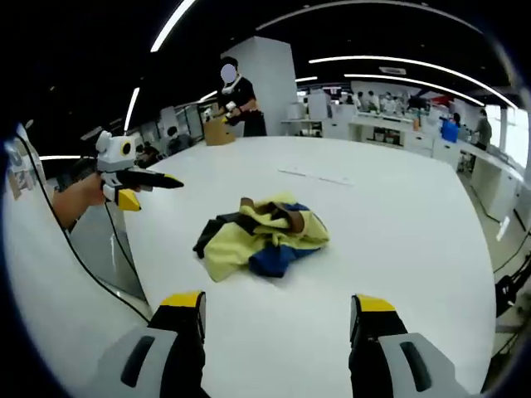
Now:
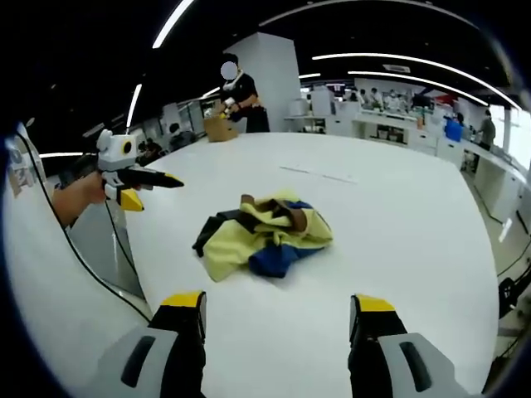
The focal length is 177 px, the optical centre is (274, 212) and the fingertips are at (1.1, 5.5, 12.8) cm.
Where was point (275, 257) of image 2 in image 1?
[274, 258]
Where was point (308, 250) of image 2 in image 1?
[305, 251]
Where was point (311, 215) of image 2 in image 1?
[308, 217]
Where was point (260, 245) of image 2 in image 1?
[259, 246]
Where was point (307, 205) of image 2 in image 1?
[304, 207]
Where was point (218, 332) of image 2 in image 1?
[219, 333]
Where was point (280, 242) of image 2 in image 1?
[279, 243]
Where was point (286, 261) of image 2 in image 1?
[284, 261]
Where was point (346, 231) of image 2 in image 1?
[343, 232]
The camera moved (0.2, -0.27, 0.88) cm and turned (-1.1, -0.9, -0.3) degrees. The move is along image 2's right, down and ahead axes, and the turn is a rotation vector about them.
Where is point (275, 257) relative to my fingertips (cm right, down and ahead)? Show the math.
Match in image 1: (274, 258)
Lens distortion: small
With the camera's turn undone = (274, 258) rotated by (1.1, 0.9, 0.3) degrees = (277, 254)
Disparity in y = 254 - 257 = -3 px, too small to triangulate
Depth by eye: about 26.2 cm
Right of the camera: about 0.2 cm
Down from the camera: about 6.9 cm
Offset = (right, down, depth) - fingertips = (0.2, 6.9, 26.2) - (1.1, 5.5, 12.8) = (-0.9, 1.4, 13.4) cm
Would closing now pinch that exact spot? no
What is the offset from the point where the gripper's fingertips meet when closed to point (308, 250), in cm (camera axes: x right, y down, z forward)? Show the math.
Match in image 1: (305, 251)
Lens distortion: small
With the camera's turn undone = (305, 251) rotated by (1.1, 0.9, 0.3) degrees = (308, 248)
Disparity in y = 248 - 250 = -2 px, too small to triangulate
Depth by eye: about 28.3 cm
Right of the camera: about 5.6 cm
Down from the camera: about 6.4 cm
Offset = (right, down, depth) - fingertips = (5.6, 6.4, 28.3) - (1.1, 5.5, 12.8) = (4.5, 0.9, 15.5) cm
Would closing now pinch that exact spot? no
